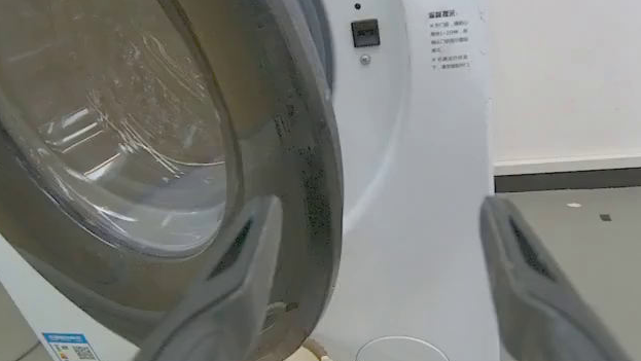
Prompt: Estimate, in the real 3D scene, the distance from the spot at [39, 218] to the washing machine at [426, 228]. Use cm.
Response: 39.6 cm or so.

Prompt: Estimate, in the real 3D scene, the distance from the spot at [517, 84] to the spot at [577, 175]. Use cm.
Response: 23.1 cm or so.

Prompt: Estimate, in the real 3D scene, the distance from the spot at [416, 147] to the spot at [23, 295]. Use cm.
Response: 56.3 cm or so.

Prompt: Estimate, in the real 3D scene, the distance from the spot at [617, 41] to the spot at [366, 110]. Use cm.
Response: 62.7 cm or so.

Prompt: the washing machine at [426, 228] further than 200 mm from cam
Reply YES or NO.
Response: YES

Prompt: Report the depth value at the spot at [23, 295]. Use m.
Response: Depth: 0.691 m.

